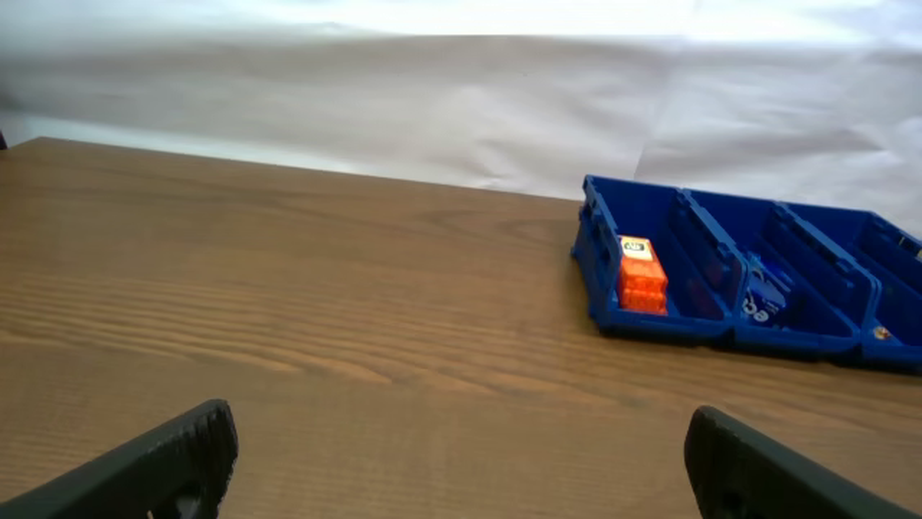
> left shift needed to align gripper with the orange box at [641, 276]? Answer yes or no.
no
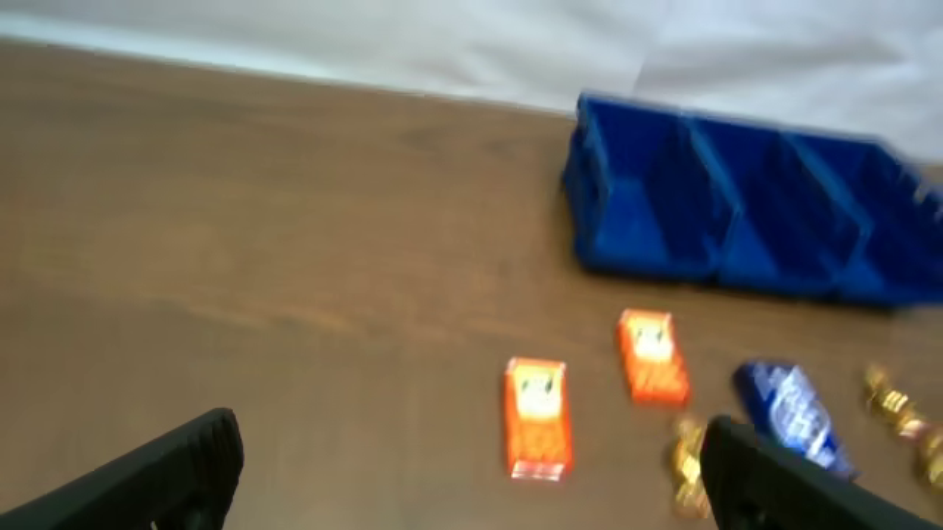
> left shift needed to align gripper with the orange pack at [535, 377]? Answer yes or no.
no
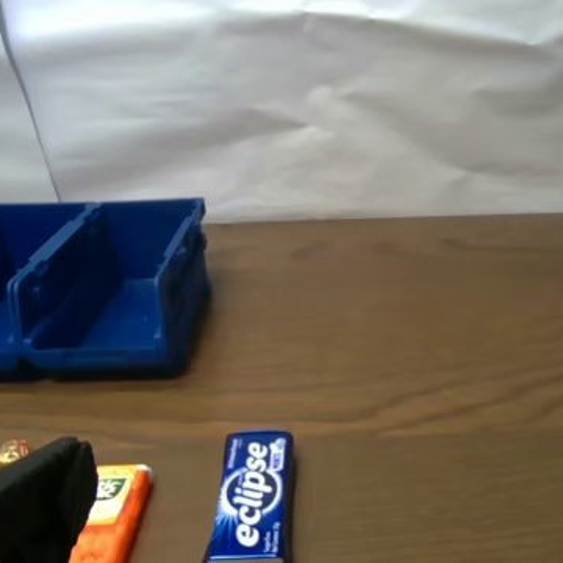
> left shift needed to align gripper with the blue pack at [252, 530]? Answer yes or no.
yes
